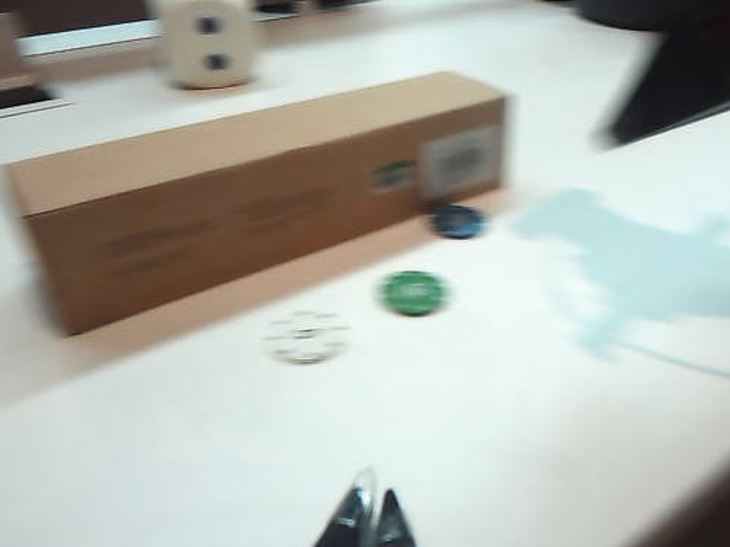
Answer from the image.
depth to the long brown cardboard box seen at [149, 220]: 12.5 inches
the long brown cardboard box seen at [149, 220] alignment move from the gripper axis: 5.1 inches left, 2.4 inches down
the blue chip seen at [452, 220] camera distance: 16.5 inches
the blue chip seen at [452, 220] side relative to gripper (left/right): right
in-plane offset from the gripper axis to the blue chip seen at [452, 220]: 0.7 inches right, 4.2 inches down
